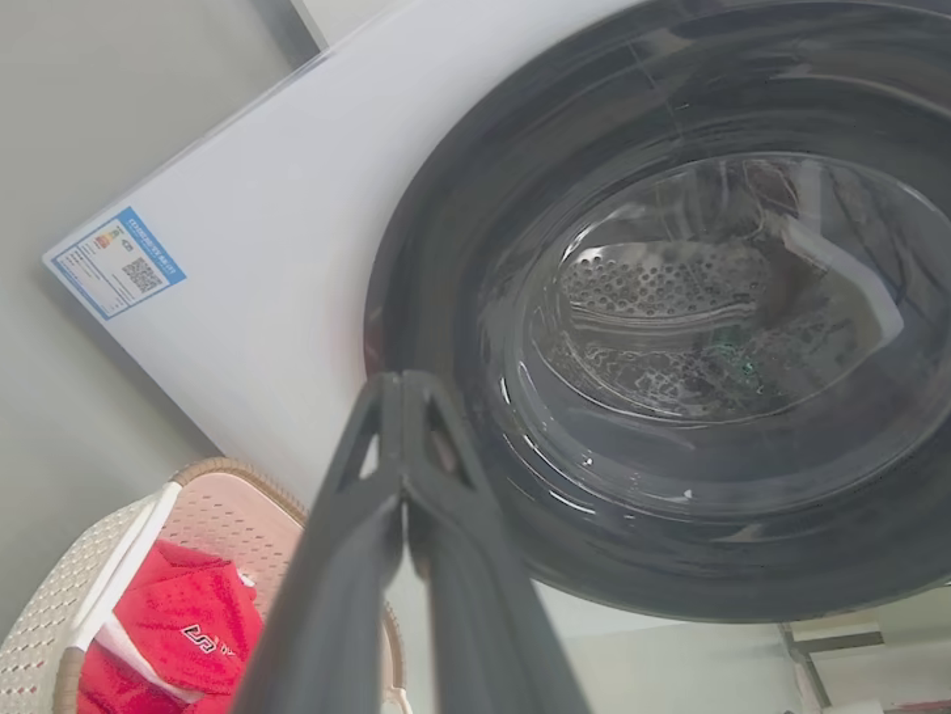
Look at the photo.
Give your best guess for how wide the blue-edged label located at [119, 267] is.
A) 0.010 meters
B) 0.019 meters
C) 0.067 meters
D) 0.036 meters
C

